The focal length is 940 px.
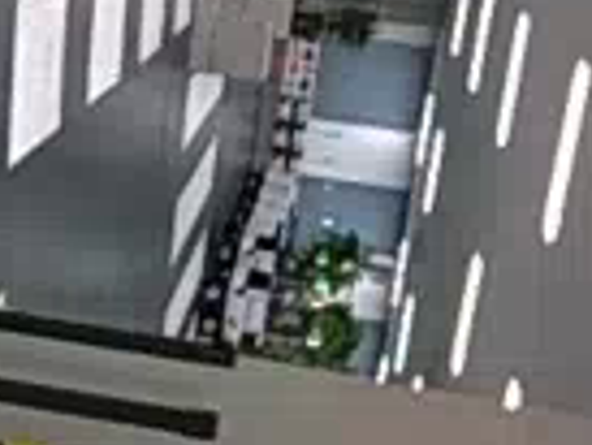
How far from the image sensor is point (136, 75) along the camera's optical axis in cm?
494.3

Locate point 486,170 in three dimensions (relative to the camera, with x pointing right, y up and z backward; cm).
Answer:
(184.3, 53.0, -936.4)

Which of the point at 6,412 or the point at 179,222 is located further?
the point at 179,222

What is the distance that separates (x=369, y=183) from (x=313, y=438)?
40.116ft

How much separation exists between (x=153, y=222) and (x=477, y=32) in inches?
252.30

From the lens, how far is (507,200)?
8.23 meters

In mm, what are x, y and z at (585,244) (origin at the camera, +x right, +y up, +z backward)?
(1722, -112, -5824)

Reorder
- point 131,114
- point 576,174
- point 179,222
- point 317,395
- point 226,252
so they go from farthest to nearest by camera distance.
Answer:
1. point 226,252
2. point 179,222
3. point 576,174
4. point 131,114
5. point 317,395

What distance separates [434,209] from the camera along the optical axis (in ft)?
40.94

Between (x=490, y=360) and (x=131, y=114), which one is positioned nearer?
(x=131, y=114)

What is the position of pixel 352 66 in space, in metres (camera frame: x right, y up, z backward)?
(0.863, 2.452, -14.619)

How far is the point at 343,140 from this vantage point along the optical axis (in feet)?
48.73

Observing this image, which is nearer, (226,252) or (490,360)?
(490,360)

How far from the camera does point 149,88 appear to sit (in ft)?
17.57

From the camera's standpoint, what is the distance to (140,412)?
2.41 m

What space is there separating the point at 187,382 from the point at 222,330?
22.306ft

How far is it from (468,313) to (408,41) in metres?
6.37

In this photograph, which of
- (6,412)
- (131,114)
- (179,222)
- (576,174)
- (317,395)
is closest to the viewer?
(6,412)

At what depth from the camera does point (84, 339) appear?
2.78 meters

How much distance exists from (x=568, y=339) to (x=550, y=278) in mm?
646

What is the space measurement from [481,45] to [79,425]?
28.701 feet

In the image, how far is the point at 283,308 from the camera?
10986mm

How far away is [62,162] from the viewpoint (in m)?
3.84
